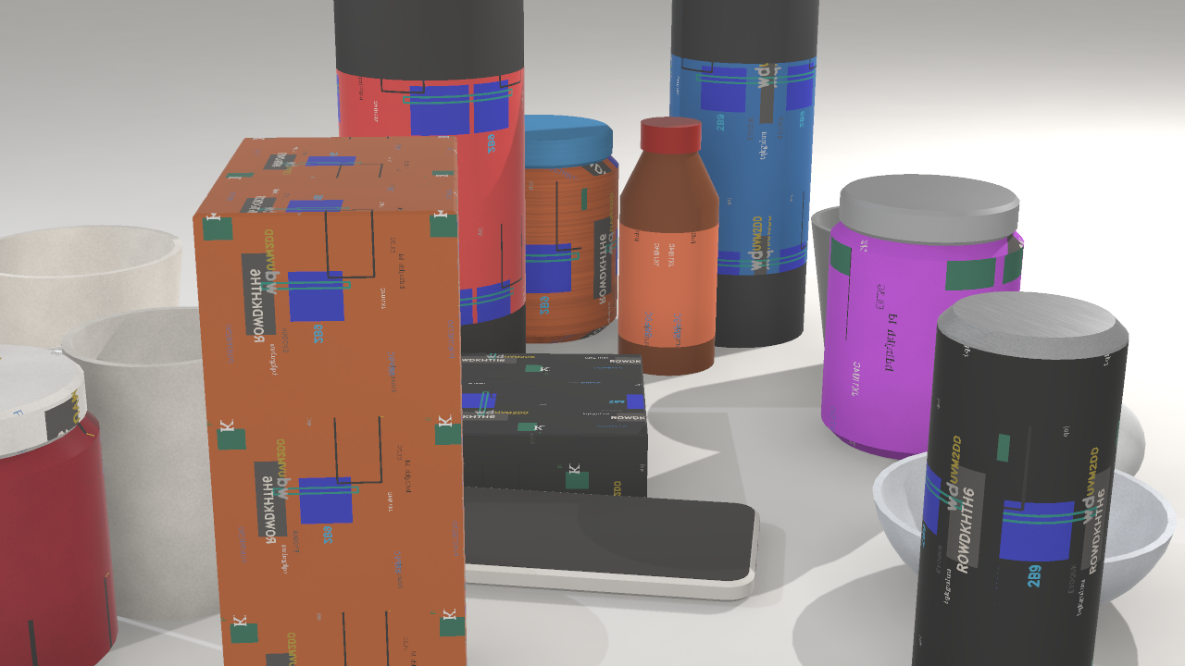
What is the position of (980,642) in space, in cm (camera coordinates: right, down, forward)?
(11.2, 8.9, 47.0)

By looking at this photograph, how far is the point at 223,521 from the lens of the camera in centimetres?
42.4

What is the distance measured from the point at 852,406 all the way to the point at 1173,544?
0.147 m

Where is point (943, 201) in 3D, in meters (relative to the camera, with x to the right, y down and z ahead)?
(0.150, -0.056, 0.694)

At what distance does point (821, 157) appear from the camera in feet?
4.398

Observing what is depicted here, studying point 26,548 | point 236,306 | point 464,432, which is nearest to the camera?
point 236,306

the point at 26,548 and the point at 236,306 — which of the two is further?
the point at 26,548

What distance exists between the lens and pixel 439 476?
1.394ft

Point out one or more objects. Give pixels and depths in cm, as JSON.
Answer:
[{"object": "bottle", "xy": [668, 252], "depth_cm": 79.8}, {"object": "phone", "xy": [610, 544], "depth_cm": 61.0}]

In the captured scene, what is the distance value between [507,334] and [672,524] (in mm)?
186

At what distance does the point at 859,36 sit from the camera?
2.076m

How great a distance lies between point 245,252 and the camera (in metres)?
0.403

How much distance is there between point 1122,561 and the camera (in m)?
0.539

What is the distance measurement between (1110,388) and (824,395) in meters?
0.290

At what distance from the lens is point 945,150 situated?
1374 mm

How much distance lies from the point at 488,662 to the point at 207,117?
1.058 m

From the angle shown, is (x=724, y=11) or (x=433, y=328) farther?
(x=724, y=11)

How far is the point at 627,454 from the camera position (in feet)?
2.173
